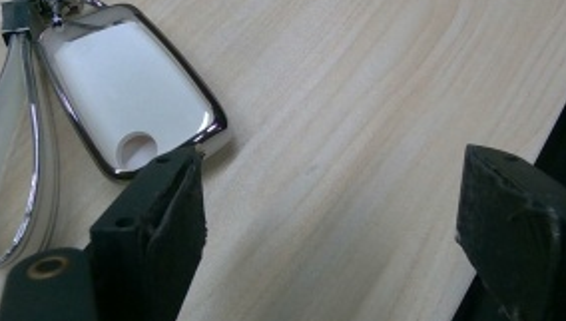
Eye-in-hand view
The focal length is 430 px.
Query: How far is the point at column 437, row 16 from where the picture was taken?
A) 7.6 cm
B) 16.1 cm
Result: B
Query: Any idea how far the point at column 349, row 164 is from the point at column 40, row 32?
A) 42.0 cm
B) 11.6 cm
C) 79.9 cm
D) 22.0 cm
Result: B
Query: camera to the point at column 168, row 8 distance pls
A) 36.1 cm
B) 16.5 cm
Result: B
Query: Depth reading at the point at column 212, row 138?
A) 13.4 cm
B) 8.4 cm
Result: A
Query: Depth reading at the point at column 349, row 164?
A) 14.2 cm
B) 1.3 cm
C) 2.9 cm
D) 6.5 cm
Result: A
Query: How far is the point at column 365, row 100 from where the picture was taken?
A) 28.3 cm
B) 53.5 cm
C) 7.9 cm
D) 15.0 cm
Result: D
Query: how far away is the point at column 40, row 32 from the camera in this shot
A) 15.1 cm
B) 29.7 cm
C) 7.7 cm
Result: A
